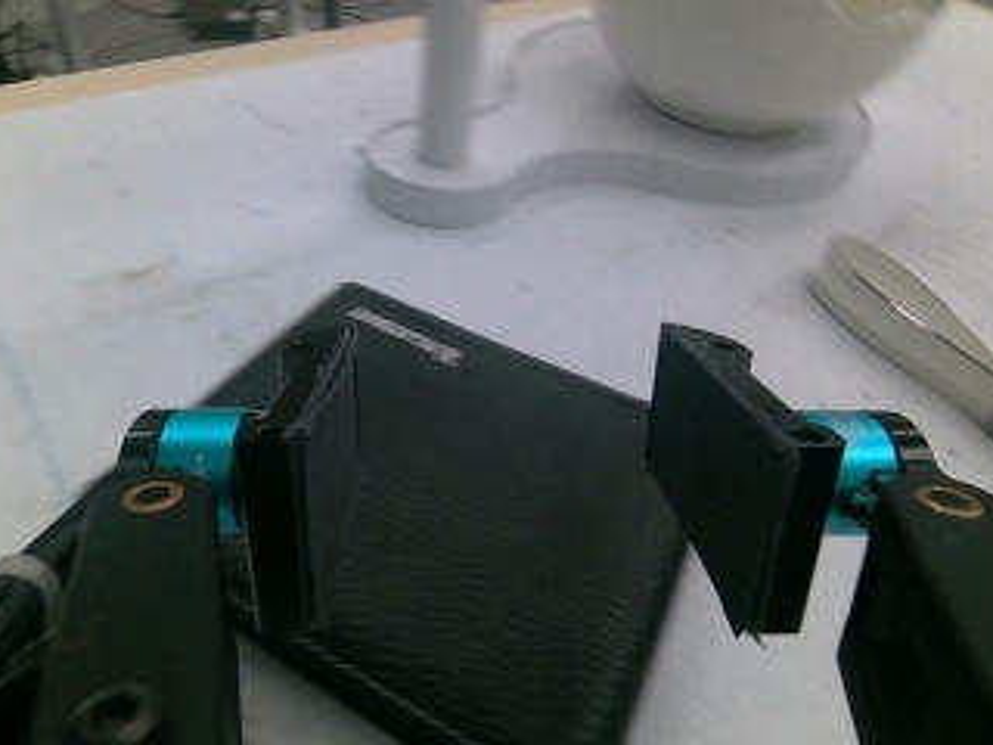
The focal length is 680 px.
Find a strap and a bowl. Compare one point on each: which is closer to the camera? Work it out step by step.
Strap: pixel (941, 349), depth: about 19.7 cm
Bowl: pixel (755, 51), depth: about 23.8 cm
Depths: 19.7 < 23.8
Answer: strap
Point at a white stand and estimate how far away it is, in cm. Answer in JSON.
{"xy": [597, 159], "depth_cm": 26.5}
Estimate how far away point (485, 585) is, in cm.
13.2
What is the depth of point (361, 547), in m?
0.14
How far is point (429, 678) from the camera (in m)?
0.12
